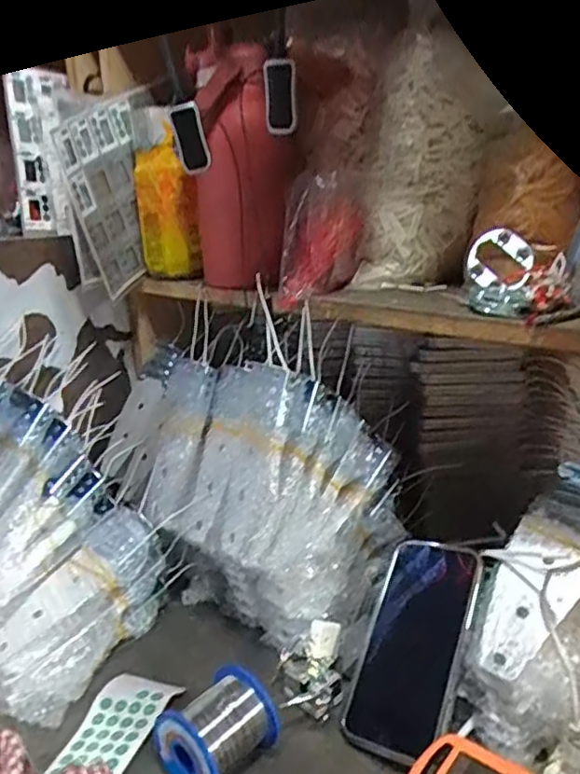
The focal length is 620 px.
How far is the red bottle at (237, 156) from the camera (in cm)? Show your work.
Edge pixels: (227, 23), (249, 288)
Physical span ≈ 23.7 cm
Span in the image = √((249 - 227)² + (288 - 23)²) = 266 px
Depth = focal length · physical span / span in the image = 620 · 23.7 / 266 = 55.2 cm
